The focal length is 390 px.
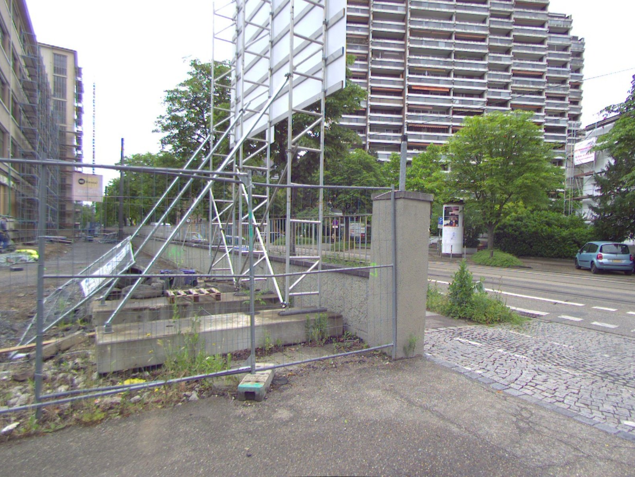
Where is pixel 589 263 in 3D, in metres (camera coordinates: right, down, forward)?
(13.83, 1.20, 19.13)

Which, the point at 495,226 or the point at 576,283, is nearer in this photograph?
the point at 576,283

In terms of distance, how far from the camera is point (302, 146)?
18.3ft

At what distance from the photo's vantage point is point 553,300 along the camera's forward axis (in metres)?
9.97

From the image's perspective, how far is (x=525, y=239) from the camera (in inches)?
1140

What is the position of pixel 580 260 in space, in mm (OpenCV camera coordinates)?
(14318, 1130, 20575)

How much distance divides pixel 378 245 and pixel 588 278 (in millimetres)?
13652

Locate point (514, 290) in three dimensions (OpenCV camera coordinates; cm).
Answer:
(594, 150, 1148)

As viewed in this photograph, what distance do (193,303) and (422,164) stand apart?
165 ft

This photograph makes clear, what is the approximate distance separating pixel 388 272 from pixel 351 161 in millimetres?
36511

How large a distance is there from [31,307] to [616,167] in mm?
28626

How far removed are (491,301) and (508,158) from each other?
24333mm

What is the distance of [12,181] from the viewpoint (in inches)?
1435

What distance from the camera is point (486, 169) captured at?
2530 cm

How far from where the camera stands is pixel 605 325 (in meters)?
7.54

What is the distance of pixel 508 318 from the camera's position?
25.0ft

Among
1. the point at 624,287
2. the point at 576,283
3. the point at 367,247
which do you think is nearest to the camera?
the point at 367,247

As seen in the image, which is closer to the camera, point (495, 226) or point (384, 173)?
point (495, 226)

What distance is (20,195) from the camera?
38340mm

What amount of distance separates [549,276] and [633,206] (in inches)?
532

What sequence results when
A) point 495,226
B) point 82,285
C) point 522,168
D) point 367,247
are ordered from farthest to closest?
point 495,226, point 522,168, point 82,285, point 367,247

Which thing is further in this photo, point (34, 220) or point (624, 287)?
point (624, 287)

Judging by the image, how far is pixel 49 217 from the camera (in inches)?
125
